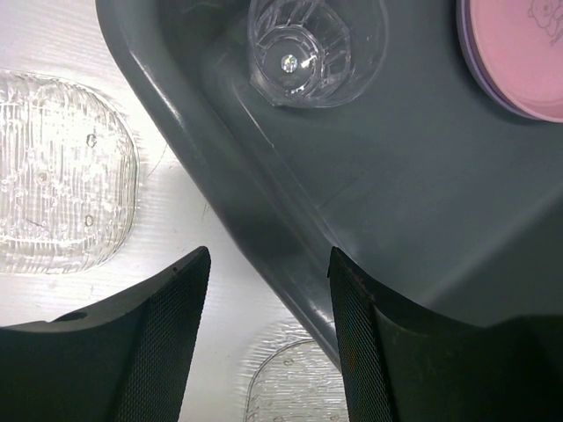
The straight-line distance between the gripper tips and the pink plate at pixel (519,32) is 31.3 cm.
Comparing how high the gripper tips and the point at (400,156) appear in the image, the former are lower.
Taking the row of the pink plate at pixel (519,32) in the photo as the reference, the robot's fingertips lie below it.
